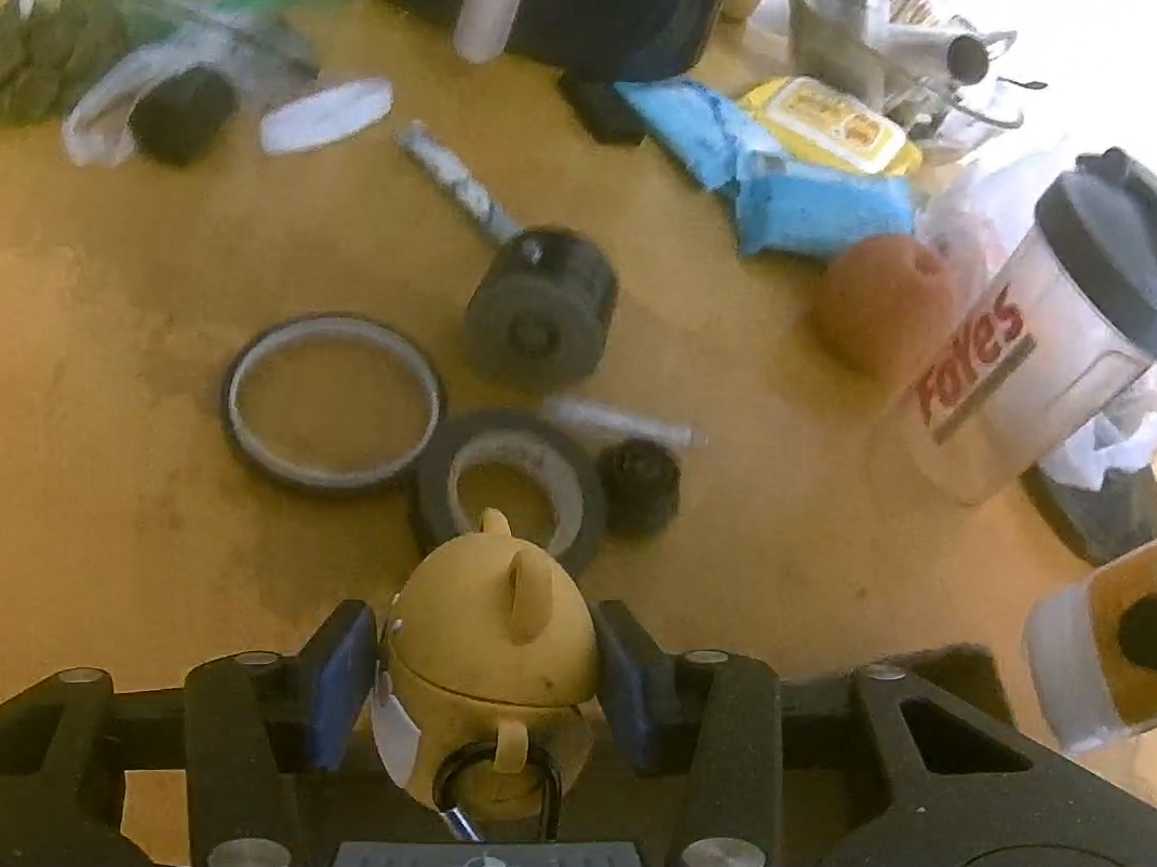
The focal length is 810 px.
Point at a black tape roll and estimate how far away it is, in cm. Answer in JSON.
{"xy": [513, 485], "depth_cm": 31.8}
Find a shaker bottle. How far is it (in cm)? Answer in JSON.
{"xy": [1064, 344], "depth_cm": 26.2}
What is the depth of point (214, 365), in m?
0.32
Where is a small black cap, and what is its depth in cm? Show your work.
Pixel: (640, 479)
Opposite edges: (634, 439), (650, 537)
Size in the image = √((650 - 634)² + (537 - 439)²) = 99 px
Physical size ≈ 3.9 cm
Distance = focal length · physical size / size in the image = 810 · 3.9 / 99 = 31.9 cm
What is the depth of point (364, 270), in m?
0.37
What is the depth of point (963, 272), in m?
0.43
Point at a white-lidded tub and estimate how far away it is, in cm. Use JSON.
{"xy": [1075, 658], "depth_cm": 16.8}
